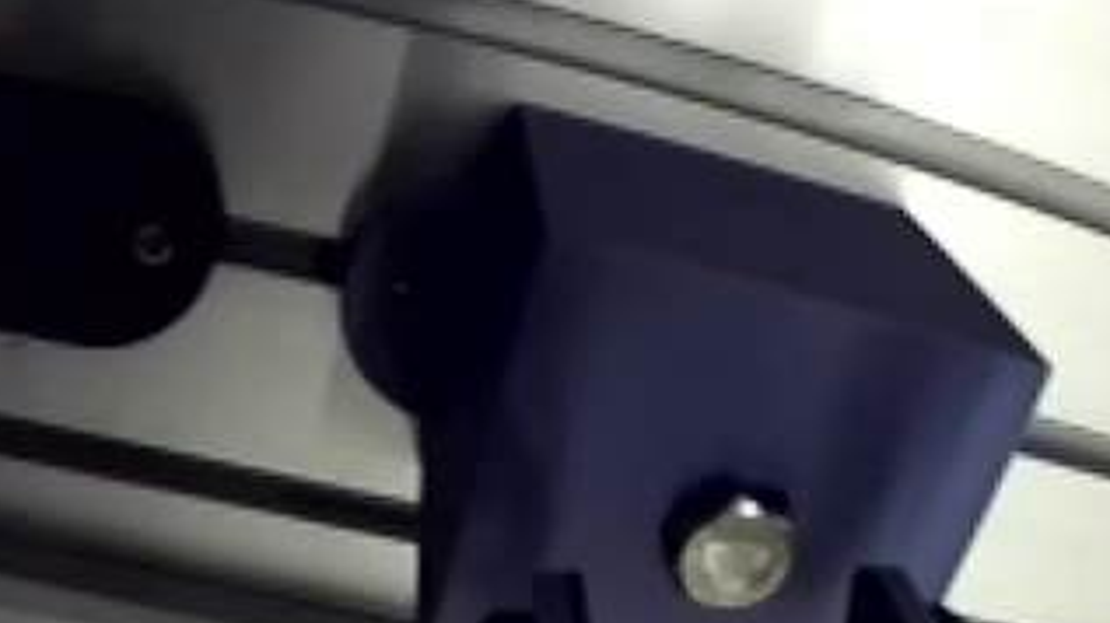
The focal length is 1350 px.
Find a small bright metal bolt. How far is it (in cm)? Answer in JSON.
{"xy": [733, 561], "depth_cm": 18.6}
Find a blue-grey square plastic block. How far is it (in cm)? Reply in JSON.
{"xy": [698, 327], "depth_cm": 17.6}
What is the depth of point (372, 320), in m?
0.238
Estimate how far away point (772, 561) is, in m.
0.187
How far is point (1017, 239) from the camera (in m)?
0.242
